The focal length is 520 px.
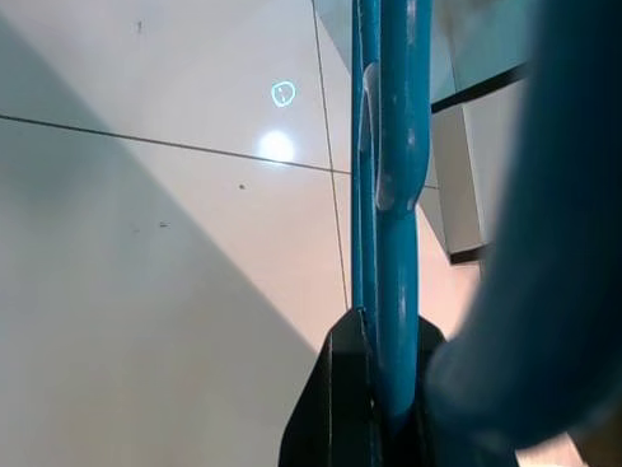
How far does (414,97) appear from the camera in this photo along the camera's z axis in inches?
2.59

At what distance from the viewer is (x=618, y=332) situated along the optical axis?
0.069 meters

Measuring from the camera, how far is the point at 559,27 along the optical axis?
65 millimetres

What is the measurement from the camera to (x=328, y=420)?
0.227 ft

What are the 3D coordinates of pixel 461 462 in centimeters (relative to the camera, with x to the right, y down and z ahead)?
(1.9, 2.9, 6.5)

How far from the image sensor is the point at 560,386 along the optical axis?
0.236ft

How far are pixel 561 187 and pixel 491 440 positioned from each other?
3.6 cm

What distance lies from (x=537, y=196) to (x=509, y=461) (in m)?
0.035

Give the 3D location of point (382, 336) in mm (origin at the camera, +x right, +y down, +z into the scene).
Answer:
(10, 14, 73)

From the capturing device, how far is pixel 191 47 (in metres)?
0.838

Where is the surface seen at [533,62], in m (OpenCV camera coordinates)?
(0.030, -0.022, 0.069)

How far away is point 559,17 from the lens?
0.064 m

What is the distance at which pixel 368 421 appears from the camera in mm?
69

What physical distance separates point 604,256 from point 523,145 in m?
0.019

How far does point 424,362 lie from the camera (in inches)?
3.14

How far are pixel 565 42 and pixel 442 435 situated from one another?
53 millimetres

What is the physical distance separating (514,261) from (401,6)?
37 millimetres
